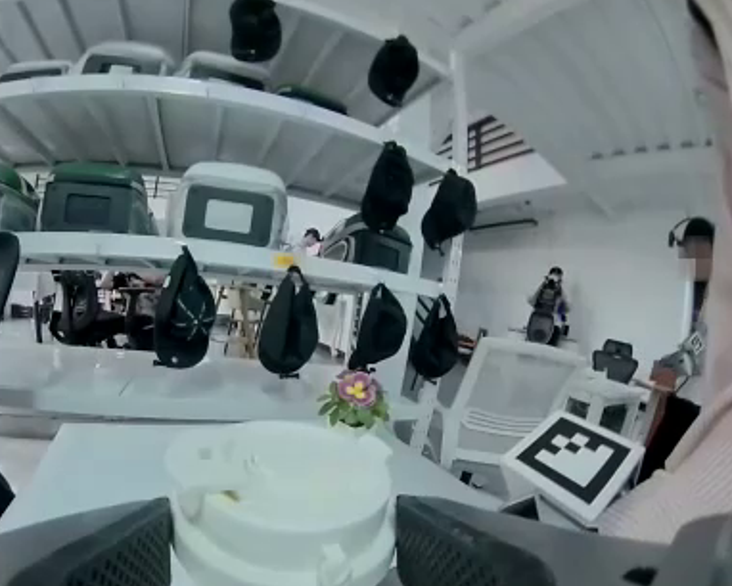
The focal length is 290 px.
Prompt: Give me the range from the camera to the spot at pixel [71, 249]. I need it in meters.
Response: Looks like 0.442 meters.

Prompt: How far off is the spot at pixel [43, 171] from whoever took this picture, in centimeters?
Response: Somewhere near 74.4 centimeters.

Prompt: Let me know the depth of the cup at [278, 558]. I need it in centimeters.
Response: About 4.8 centimeters.

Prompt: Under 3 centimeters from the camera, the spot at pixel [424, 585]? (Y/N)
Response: N

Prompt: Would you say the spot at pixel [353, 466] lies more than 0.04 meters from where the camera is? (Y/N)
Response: Y

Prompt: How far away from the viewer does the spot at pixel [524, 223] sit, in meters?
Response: 4.384 meters or so.

